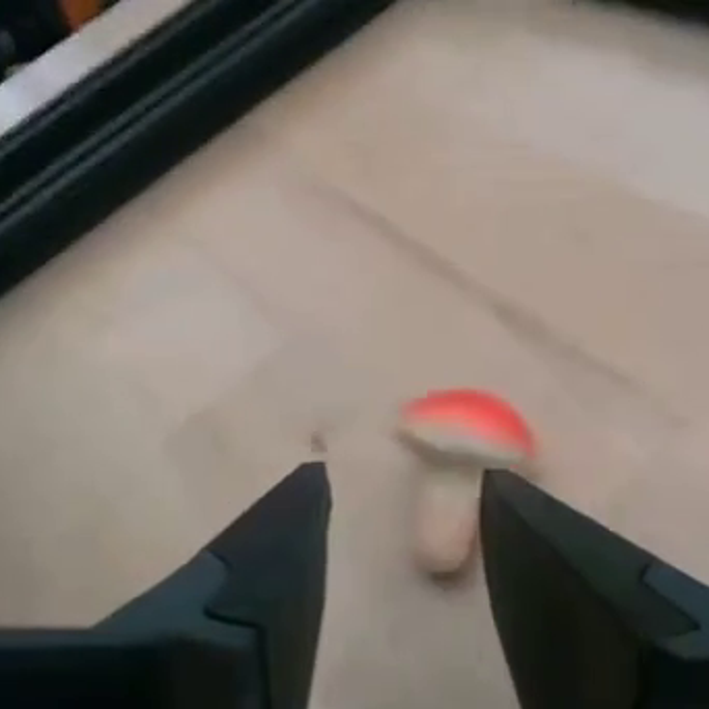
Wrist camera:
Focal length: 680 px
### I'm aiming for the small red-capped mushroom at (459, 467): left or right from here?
Right.

